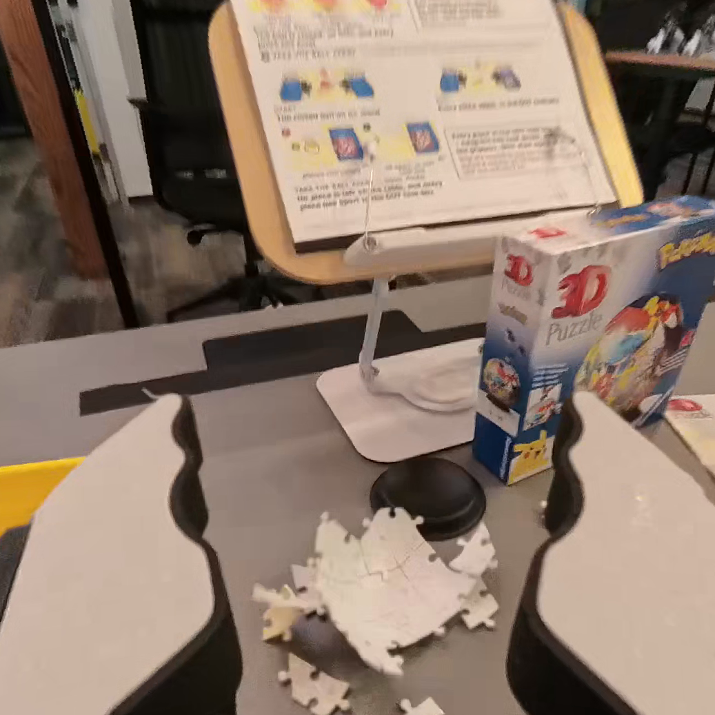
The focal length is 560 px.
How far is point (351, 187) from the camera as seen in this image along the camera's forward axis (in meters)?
0.440

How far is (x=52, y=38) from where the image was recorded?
5.591 ft

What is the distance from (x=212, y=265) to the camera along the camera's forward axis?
289.3 cm

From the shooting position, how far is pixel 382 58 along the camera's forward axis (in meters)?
0.480

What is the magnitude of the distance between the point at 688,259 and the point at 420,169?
21.3 cm

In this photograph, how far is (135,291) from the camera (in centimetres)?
261.9

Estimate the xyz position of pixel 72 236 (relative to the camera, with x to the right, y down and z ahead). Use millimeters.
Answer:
(-1268, -511, 2636)

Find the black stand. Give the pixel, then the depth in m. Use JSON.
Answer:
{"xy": [428, 493], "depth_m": 0.417}

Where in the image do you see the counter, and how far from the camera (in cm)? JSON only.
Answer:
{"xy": [38, 403], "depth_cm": 57.1}

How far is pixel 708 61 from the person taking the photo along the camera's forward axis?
2.200 metres

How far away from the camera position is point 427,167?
1.512 feet

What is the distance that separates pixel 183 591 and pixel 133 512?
0.067ft

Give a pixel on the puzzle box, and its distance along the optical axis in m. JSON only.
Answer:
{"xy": [603, 339], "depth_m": 0.411}

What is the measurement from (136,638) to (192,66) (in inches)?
86.80

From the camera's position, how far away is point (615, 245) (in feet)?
1.213

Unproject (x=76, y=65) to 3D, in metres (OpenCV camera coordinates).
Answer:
(-1.687, -1.710, 3.716)
